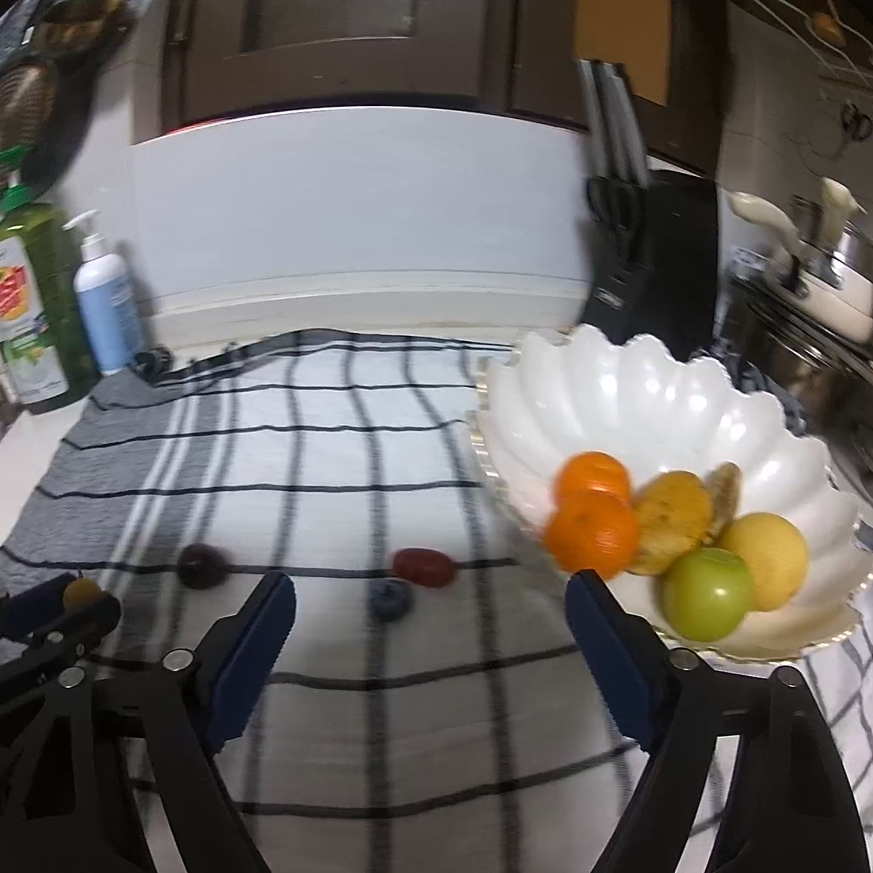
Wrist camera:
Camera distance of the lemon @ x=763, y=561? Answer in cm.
16.0 centimeters
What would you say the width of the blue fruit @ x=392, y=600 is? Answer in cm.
2.1 centimeters
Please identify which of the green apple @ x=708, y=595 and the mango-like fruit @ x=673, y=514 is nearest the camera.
the green apple
